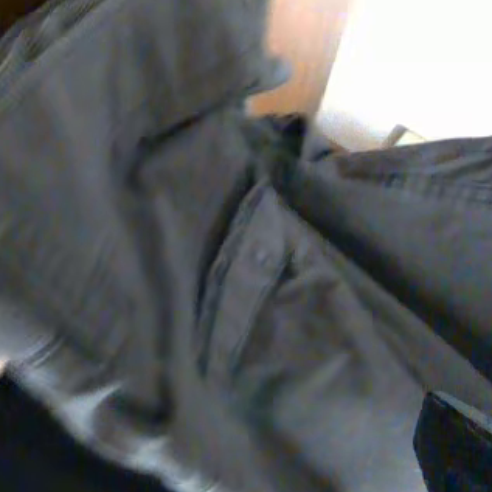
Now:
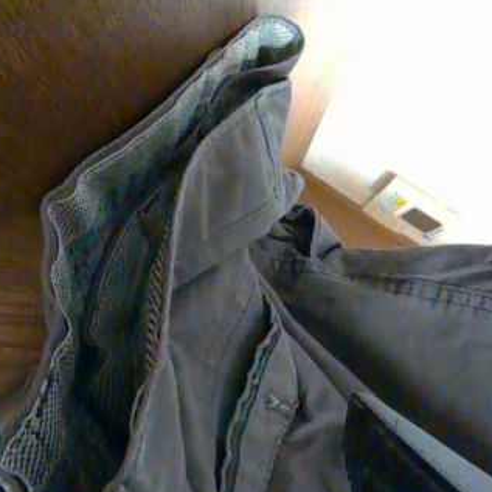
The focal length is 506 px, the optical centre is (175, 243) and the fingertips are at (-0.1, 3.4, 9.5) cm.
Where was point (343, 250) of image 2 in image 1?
[336, 156]
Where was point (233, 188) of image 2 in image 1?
[202, 33]
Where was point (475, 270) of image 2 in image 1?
[468, 161]
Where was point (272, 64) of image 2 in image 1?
out of view
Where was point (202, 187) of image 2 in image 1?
[164, 26]
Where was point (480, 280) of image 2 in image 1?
[473, 170]
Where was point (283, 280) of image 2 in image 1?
[277, 182]
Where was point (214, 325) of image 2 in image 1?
[198, 174]
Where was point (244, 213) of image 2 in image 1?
[217, 61]
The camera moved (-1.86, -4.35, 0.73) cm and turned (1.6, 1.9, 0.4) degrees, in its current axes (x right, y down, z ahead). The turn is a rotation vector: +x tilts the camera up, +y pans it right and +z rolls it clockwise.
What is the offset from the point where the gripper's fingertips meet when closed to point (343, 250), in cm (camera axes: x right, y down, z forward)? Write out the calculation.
Match in image 1: (336, 156)
Lens distortion: small
With the camera's turn undone = (336, 156) rotated by (-1.6, -1.9, -0.4) degrees = (316, 170)
Parallax in y = 170 - 250 = -80 px
Pixels from centre = 170 - 243 = -73 px
Depth = (focal length · move down - pixels from centre · move ahead) / parallax = (506 · (-4.35) - (-73) · 0.73) / (-80) = (-2201.1 - (-53.29)) / (-80) = -2147.81 / (-80) = 26.8 cm
Right of the camera = (x - centre x) · depth / focal length = (343 - 175) · 26.8 / 506 = 8.9 cm
Down from the camera = (y - centre y) · depth / focal length = (250 - 243) · 26.8 / 506 = 0.4 cm
From the fingertips = (right, down, depth) - fingertips = (8.9, 0.4, 26.8) - (-0.1, 3.4, 9.5) = (9.0, -3.0, 17.3) cm
Between the fingers? no
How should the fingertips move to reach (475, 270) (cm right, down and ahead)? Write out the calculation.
Match in image 1: (468, 161)
Lens distortion: small
With the camera's turn undone = (468, 161) rotated by (-1.6, -1.9, -0.4) degrees = (444, 175)
Parallax in y = 175 - 270 = -95 px
Pixels from centre = 175 - 243 = -68 px
Depth = (focal length · move down - pixels from centre · move ahead) / parallax = (506 · (-4.35) - (-68) · 0.73) / (-95) = (-2201.1 - (-49.64)) / (-95) = -2151.46 / (-95) = 22.6 cm
Right of the camera = (x - centre x) · depth / focal length = (475 - 175) · 22.6 / 506 = 13.4 cm
Down from the camera = (y - centre y) · depth / focal length = (270 - 243) · 22.6 / 506 = 1.2 cm
From the fingertips = (right, down, depth) - fingertips = (13.4, 1.2, 22.6) - (-0.1, 3.4, 9.5) = (13.5, -2.2, 13.1) cm
Between the fingers? no
